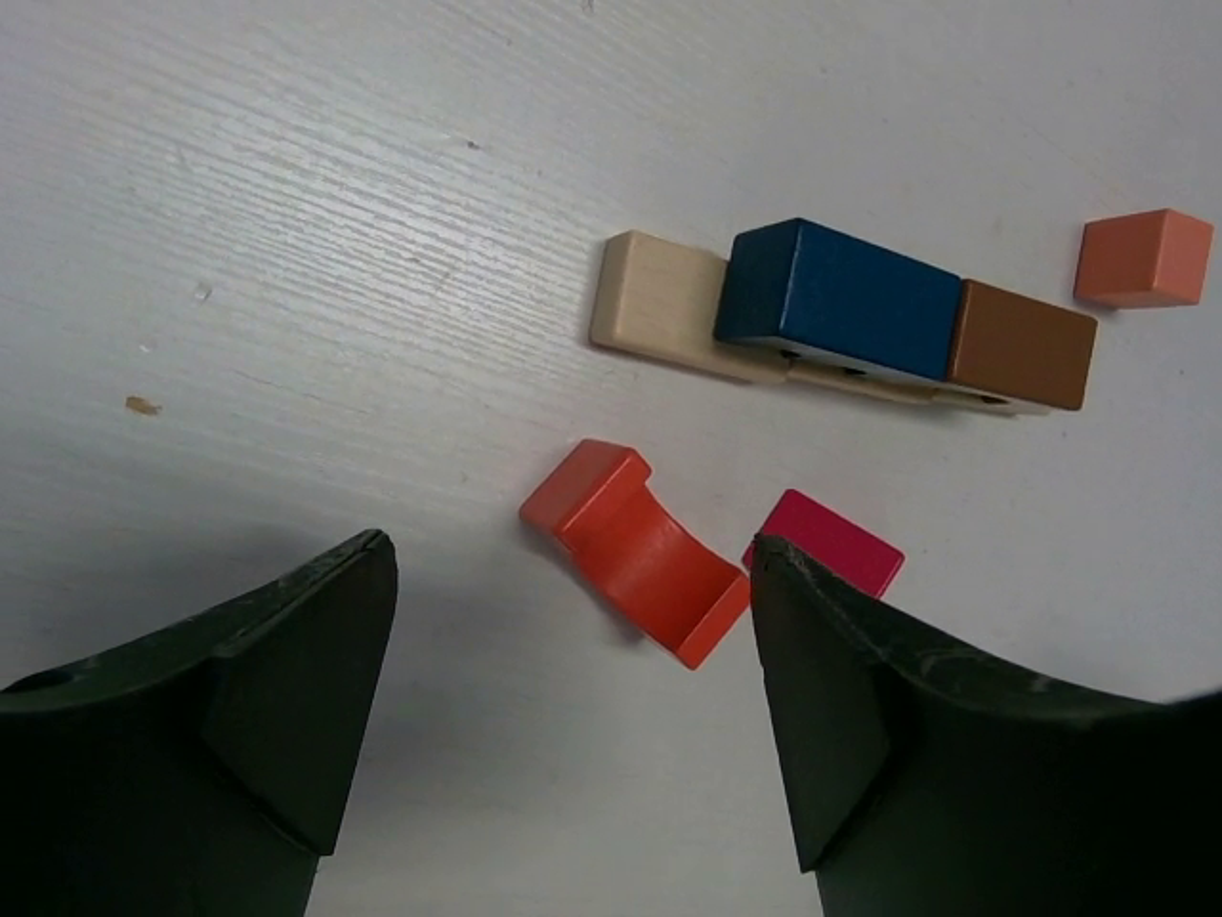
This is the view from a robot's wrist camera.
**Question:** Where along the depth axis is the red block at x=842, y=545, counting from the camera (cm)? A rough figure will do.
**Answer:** It's about 23 centimetres away.

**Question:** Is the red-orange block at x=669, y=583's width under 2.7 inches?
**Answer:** Yes.

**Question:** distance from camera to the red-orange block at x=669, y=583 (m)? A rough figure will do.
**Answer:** It's roughly 0.21 metres from the lens.

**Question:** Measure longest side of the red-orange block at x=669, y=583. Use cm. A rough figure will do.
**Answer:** Probably 6 centimetres.

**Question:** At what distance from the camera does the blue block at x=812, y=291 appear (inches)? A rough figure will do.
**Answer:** 7 inches or so.

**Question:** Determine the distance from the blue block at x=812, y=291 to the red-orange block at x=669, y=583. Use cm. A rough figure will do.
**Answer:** My estimate is 9 centimetres.

